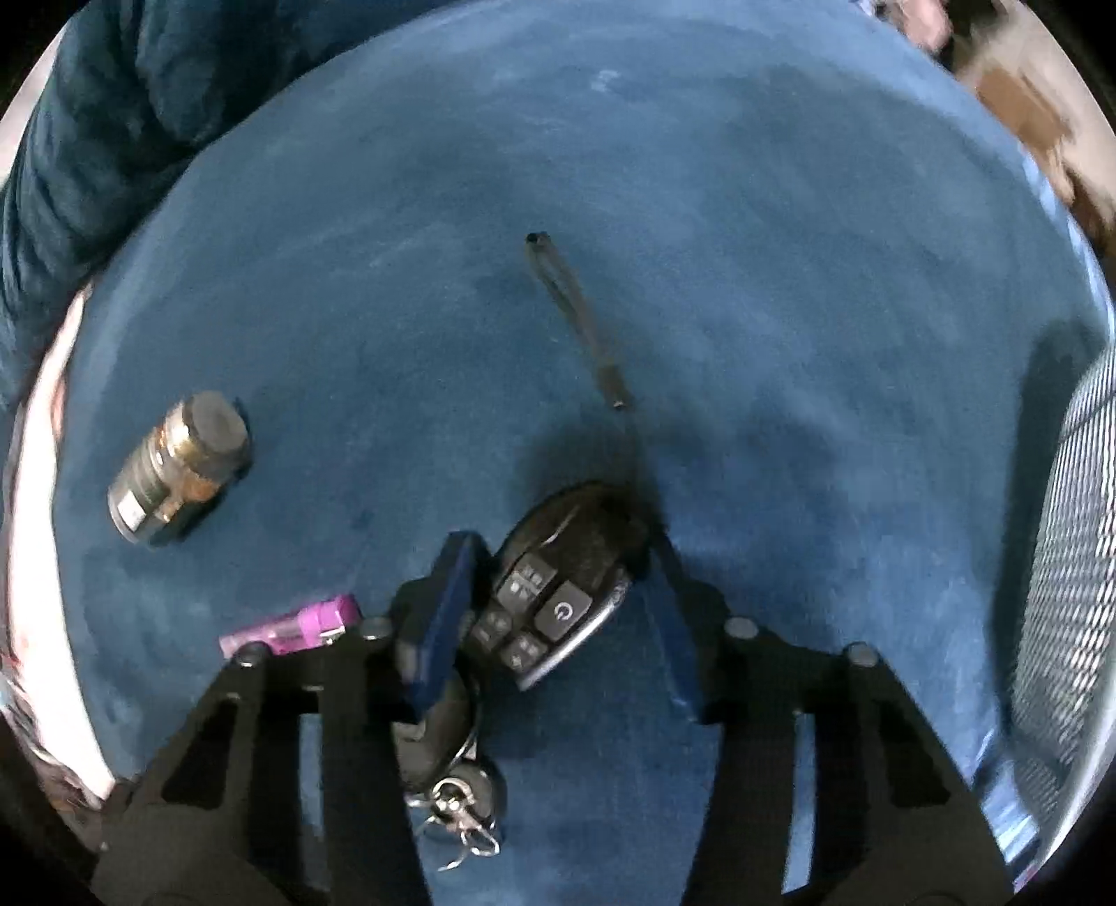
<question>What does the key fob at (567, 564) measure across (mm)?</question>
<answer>34 mm.</answer>
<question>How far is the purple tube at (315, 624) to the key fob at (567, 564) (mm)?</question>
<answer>87 mm.</answer>
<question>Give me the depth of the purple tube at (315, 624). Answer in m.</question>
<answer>0.116 m.</answer>
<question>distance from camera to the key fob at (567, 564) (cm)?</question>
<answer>10.6 cm.</answer>
